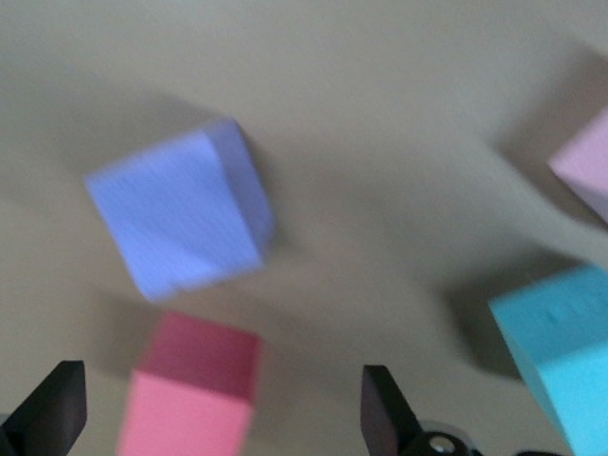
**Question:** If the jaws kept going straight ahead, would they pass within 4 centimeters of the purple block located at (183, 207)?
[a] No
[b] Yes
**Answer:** a

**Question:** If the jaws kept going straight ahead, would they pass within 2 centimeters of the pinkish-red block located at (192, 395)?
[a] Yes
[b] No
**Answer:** b

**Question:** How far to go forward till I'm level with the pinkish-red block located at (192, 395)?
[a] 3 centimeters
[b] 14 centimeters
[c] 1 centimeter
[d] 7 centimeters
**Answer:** d

